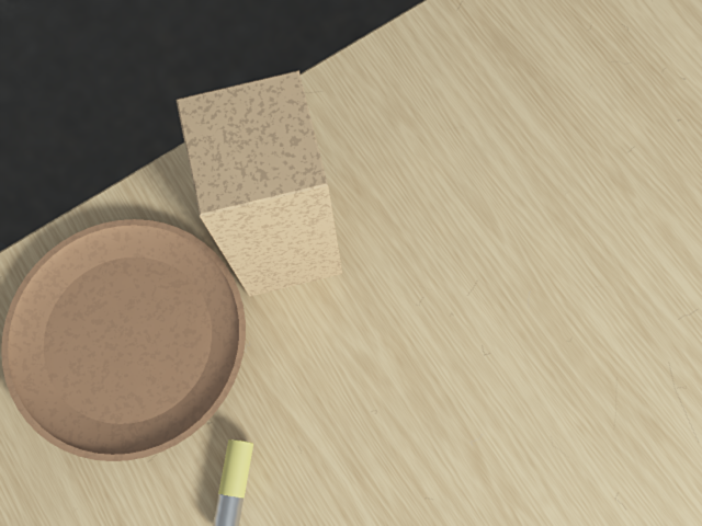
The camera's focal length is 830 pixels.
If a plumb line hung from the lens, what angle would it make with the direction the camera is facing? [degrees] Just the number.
17
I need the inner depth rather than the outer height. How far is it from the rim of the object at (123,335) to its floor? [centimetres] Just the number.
0.8
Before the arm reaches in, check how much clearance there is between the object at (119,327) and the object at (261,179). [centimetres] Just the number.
0.4
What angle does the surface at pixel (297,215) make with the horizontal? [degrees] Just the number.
90
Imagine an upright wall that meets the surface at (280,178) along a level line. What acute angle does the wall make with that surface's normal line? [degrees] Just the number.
0
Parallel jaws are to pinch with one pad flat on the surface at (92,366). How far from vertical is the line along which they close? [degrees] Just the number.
0
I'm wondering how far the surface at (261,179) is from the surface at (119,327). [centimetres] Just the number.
18.0
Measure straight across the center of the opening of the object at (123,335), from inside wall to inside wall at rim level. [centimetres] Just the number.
13.6
